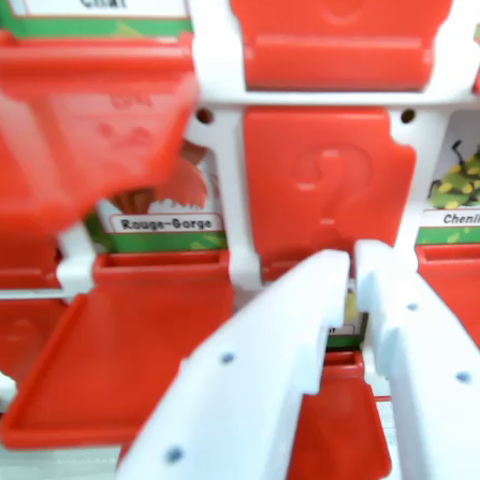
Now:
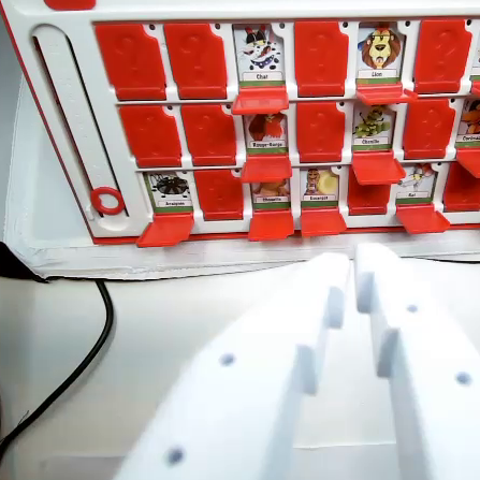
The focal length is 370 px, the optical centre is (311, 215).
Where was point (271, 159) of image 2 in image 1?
[169, 274]
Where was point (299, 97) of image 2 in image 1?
[249, 90]
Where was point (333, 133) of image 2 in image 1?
[373, 208]
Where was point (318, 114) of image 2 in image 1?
[322, 153]
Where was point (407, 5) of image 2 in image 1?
out of view
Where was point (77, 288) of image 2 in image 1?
out of view
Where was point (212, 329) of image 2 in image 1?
out of view
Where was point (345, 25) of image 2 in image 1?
out of view
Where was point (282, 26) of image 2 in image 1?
out of view
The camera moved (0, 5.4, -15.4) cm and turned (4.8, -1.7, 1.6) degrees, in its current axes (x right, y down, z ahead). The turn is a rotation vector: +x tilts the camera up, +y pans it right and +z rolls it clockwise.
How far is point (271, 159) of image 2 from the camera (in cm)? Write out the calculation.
In image 1: (169, 274)
Lens distortion: small
Corrected for the turn = (169, 274) rotated by (-4.8, 1.7, -1.6) degrees = (181, 309)
Disparity in y = 309 - 159 = 150 px
Pixels from centre = 309 - 215 = 94 px
Depth = (focal length * move down - pixels from centre * move ahead) / disparity = (370 * 5.4 - 94 * (-15.4)) / 150 = (1998 - (-1447.6)) / 150 = 3445.6 / 150 = 23.0 cm
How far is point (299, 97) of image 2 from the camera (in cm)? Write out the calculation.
In image 1: (249, 90)
Lens distortion: small
Corrected for the turn = (249, 90) rotated by (-4.8, 1.7, -1.6) degrees = (259, 126)
Disparity in x = 259 - 299 = -40 px
Pixels from centre = 259 - 311 = -52 px
Depth = (focal length * move right - pixels from centre * move ahead) / disparity = (370 * 0 - (-52) * (-15.4)) / (-40) = (0 - 800.8) / (-40) = -800.8 / (-40) = 20.0 cm
